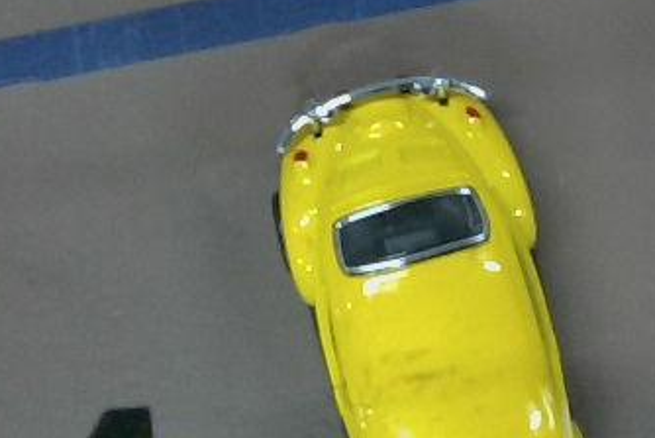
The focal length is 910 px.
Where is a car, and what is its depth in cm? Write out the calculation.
Location: (403, 201)
Edges: (327, 364), (547, 309)
Apparent size = √((547 - 327)² + (364 - 309)²) = 227 px
True size ≈ 4.2 cm
Distance from the camera = focal length · true size / apparent size = 910 · 4.2 / 227 = 16.8 cm
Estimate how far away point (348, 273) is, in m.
0.16
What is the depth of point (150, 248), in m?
0.19
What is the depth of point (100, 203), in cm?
18.6
